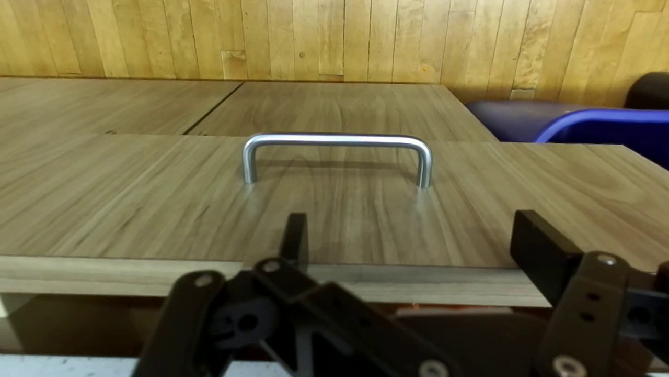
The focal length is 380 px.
Question: What depth would a depth sensor at the camera report for the blue plastic bin at 601,114? Answer in a sentence.
Answer: That's 43.8 centimetres.

Question: What depth would a depth sensor at the camera report for the spot at 302,326? Answer in a sentence.
Answer: That's 9.5 centimetres.

Question: What depth would a depth sensor at the camera report for the spot at 553,41? Answer in a sentence.
Answer: That's 84.6 centimetres.

Question: What depth would a depth sensor at the camera report for the spot at 557,93? Answer in a sentence.
Answer: That's 89.9 centimetres.

